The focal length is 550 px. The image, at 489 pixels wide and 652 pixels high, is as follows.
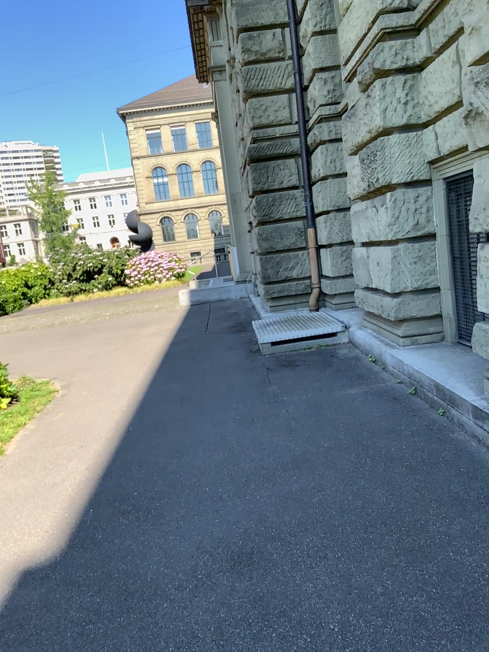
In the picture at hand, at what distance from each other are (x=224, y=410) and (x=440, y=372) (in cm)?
187

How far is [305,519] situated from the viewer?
2.87m

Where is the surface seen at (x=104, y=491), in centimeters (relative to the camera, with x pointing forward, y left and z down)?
(356, 91, 113)

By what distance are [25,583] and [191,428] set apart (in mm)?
2019

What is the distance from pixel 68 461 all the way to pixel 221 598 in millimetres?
2240

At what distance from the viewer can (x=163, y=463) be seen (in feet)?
12.7

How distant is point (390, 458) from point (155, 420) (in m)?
2.20

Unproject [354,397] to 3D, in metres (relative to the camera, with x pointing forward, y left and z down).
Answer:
(4.78, -0.97, 0.69)

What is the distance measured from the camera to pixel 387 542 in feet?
8.42

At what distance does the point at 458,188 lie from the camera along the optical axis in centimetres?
482

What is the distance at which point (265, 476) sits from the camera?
347cm

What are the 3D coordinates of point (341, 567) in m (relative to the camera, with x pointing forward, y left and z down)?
(2.42, -0.43, 1.11)

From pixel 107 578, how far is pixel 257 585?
2.44ft

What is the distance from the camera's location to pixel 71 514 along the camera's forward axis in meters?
3.28

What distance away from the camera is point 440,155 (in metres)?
4.65

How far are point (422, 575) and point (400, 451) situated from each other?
51.4 inches

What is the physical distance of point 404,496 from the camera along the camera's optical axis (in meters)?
2.96

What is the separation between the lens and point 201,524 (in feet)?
9.73
